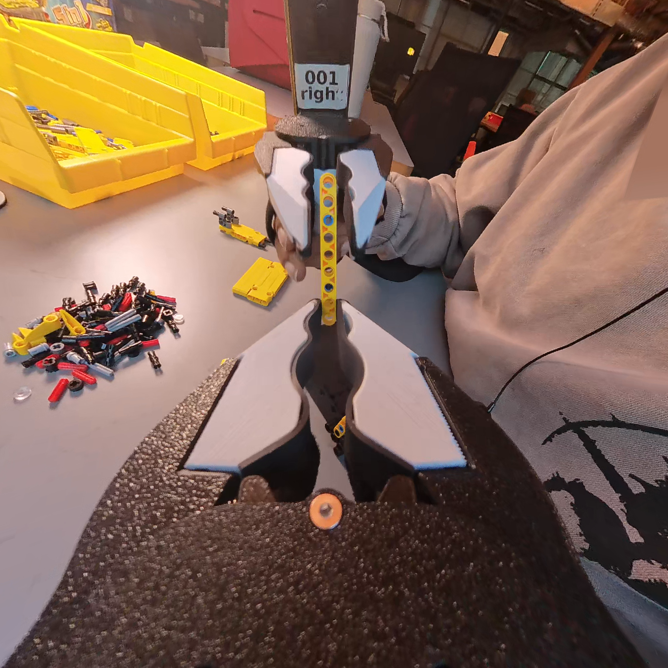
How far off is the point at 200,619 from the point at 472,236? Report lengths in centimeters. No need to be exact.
Roughly 42 cm
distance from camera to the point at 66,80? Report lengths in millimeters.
Roughly 404 mm
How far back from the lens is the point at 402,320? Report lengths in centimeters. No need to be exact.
Roughly 35 cm
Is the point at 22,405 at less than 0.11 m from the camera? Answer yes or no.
No
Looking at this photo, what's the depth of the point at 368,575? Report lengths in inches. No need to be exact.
Roughly 2 in
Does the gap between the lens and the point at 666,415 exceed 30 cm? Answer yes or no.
No
